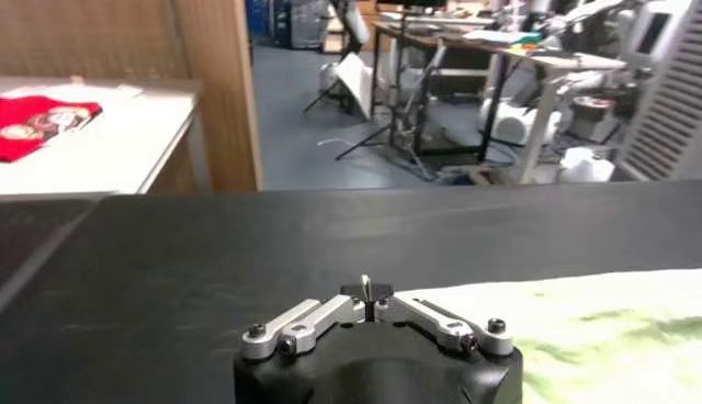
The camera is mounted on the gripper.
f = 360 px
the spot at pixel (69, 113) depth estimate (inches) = 23.3
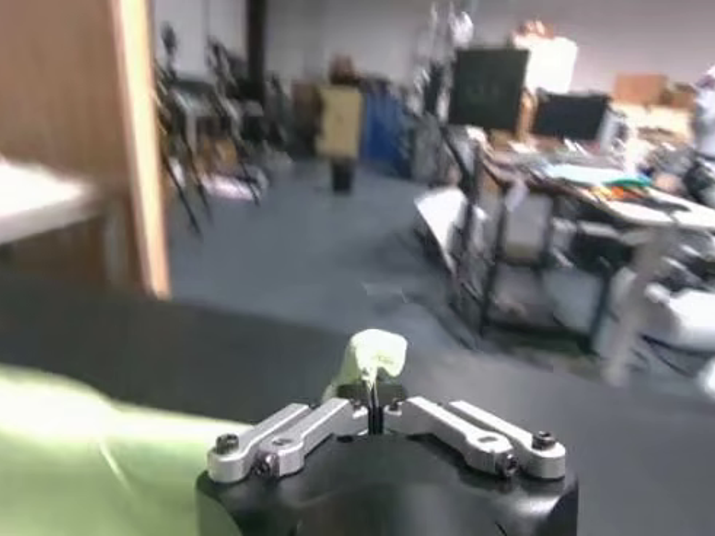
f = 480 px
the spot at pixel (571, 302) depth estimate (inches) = 108.3
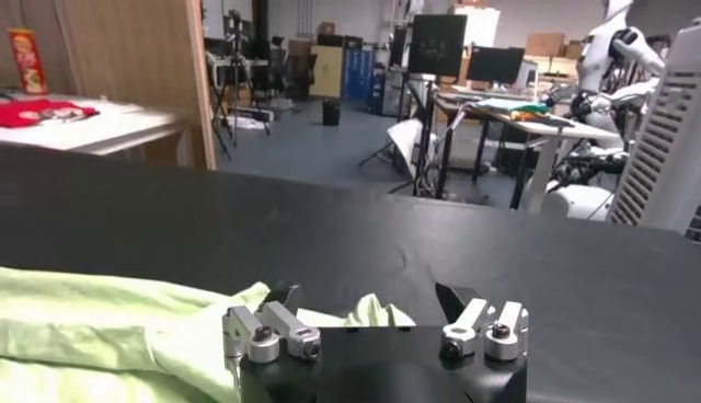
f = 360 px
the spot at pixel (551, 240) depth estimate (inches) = 19.5
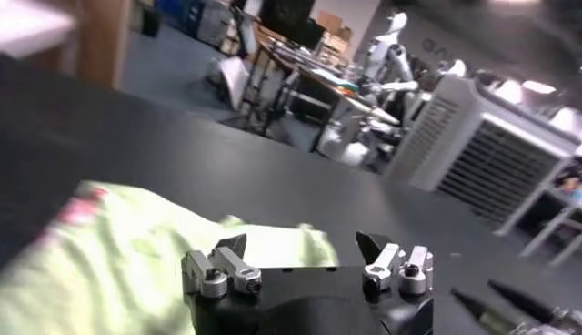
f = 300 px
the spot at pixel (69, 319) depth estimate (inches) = 7.9
